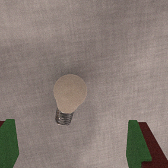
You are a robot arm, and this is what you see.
the bulb near (68,97) camera distance (centimeters) = 15
depth at the spot at pixel (151,78) (centimeters) = 19
lens-to-spot at pixel (50,42) distance (centimeters) = 16
distance from the spot at pixel (41,105) to the bulb near (68,97) (centimeters) = 4
distance from the spot at pixel (151,78) to the spot at pixel (152,14) (centimeters) = 5
